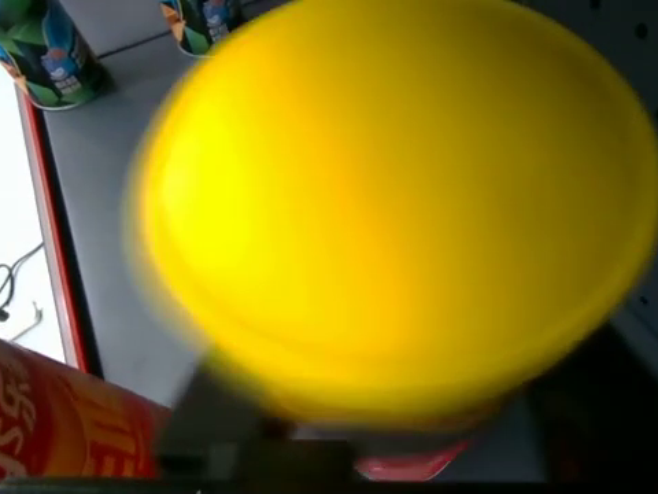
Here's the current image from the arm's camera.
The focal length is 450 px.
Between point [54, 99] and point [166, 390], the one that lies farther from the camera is point [54, 99].
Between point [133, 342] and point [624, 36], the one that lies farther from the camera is point [133, 342].
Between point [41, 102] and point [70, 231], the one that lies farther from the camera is point [41, 102].
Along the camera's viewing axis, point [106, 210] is 33.1 centimeters out.
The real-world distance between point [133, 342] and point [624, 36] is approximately 29.6 centimeters.
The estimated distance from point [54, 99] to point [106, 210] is 12.9 centimeters.
